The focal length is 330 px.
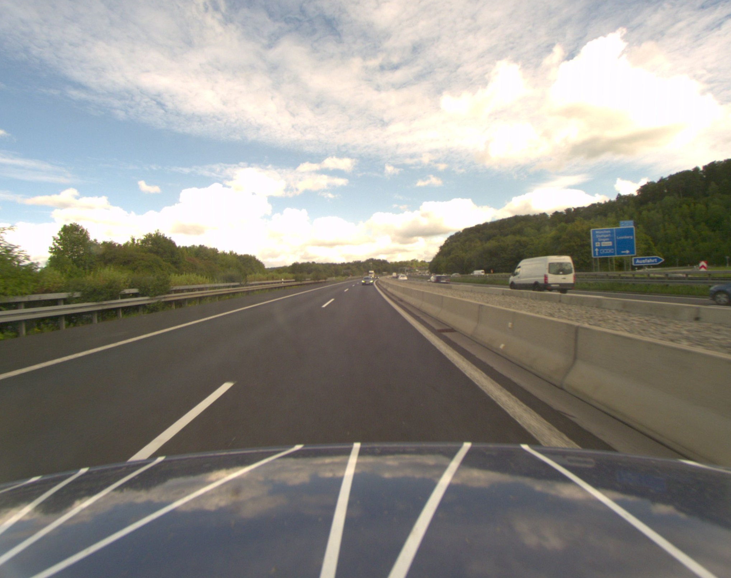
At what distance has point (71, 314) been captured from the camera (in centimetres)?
1102

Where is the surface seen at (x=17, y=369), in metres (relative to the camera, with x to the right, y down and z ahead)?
(-6.76, 1.55, 6.19)

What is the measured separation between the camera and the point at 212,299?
23.1 meters

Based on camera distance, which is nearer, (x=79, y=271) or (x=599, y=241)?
(x=79, y=271)

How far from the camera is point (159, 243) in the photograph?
5657cm

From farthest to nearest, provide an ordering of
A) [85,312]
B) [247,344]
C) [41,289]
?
[85,312], [41,289], [247,344]

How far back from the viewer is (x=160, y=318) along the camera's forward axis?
1354 cm

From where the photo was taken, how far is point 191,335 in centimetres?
953

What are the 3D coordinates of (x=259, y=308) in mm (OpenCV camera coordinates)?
(-5616, 1008, 17105)

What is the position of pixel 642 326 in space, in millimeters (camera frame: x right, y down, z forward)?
(4684, 635, 5683)

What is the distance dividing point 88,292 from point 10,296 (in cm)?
256

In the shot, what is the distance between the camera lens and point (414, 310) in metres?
15.3

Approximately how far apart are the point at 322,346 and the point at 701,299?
69.4 feet

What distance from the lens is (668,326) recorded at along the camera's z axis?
5703 millimetres

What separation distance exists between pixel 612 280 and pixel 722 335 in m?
26.1

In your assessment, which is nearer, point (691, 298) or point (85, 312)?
point (85, 312)

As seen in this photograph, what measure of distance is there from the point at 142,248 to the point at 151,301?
5446 centimetres

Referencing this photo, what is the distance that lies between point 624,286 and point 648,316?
77.8ft

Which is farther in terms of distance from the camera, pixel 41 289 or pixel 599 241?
pixel 599 241

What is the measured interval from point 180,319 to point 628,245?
188 feet

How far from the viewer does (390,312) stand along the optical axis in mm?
14239

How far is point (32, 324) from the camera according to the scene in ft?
34.5

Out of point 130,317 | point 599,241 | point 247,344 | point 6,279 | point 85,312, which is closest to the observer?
point 247,344
